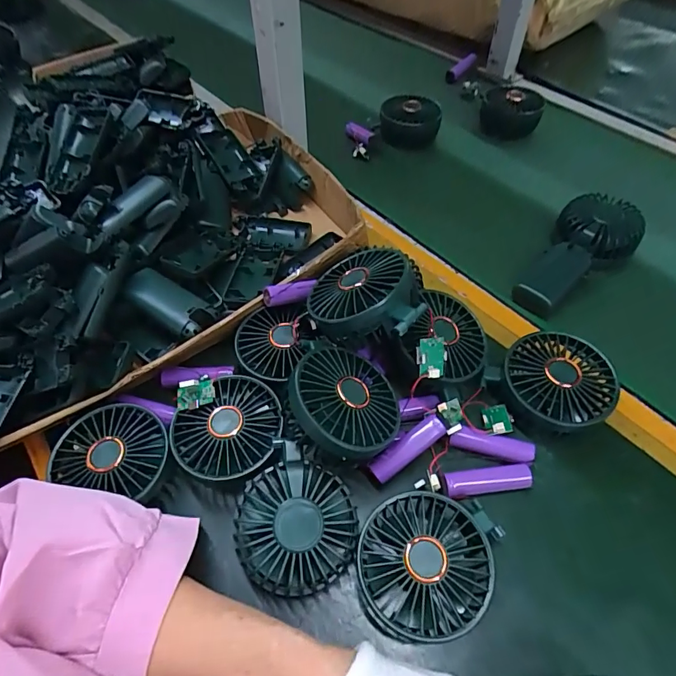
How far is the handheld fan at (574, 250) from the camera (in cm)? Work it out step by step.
Endpoints: (618, 199), (542, 318)
Real size ≈ 15.5 cm
Size in the image = √((618 − 542)² + (318 − 199)²) = 141 px
Focal length ≈ 440 px
Depth = focal length × real size / size in the image = 440 × 15.5 / 141 = 48.4 cm
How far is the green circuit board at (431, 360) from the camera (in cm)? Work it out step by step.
Endpoints: (431, 337), (431, 379)
Real size ≈ 3.2 cm
Size in the image = 379 − 337 = 42 px
Depth = focal length × real size / size in the image = 440 × 3.2 / 42 = 33.5 cm
